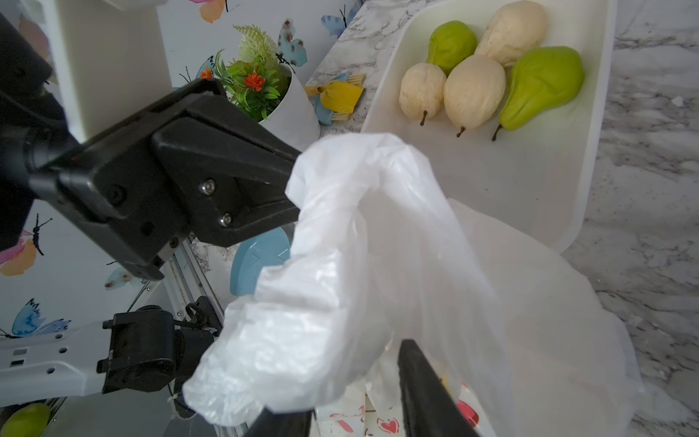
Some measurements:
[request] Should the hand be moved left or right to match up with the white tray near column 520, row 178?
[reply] right
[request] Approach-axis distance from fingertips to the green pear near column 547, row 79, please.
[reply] approximately 9.6 in
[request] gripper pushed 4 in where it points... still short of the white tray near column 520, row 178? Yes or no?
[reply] yes
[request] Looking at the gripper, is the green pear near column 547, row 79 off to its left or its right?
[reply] right
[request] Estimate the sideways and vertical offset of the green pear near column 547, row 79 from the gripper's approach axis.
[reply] 8.4 in right / 3.7 in up
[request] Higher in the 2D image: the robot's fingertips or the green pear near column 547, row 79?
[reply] the green pear near column 547, row 79
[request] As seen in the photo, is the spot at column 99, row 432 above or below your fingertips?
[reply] below
